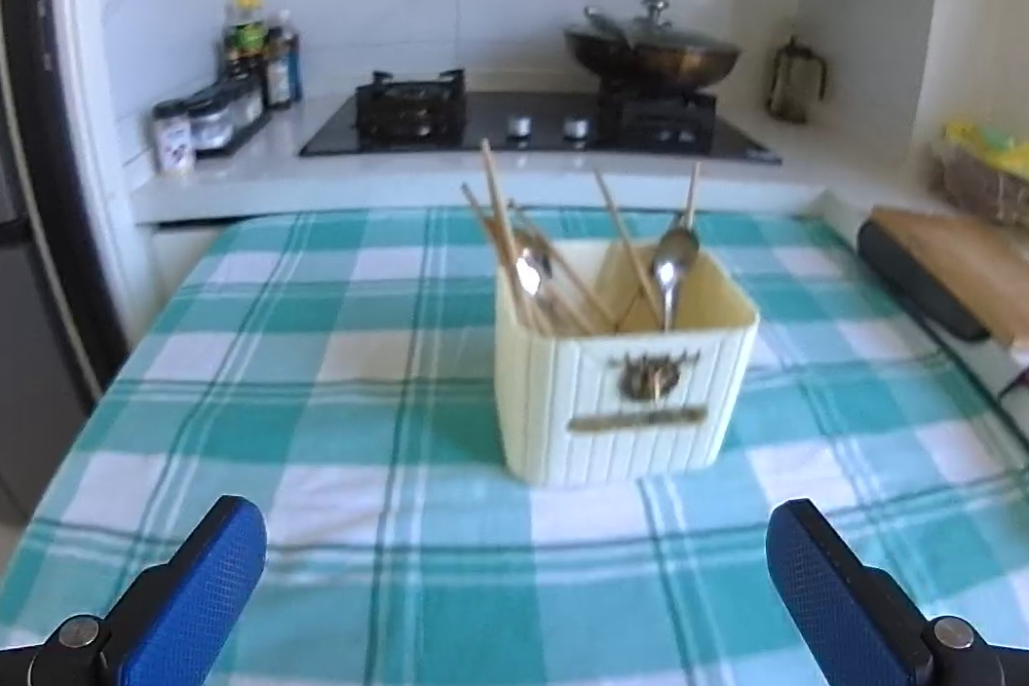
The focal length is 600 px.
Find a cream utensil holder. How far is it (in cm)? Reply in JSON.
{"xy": [639, 400], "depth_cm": 36.7}
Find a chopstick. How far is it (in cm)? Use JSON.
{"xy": [655, 313], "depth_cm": 43.6}
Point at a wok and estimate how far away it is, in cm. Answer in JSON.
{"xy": [644, 53], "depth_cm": 84.7}
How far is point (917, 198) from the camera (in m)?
0.798
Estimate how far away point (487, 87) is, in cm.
124.6
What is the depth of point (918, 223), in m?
0.648
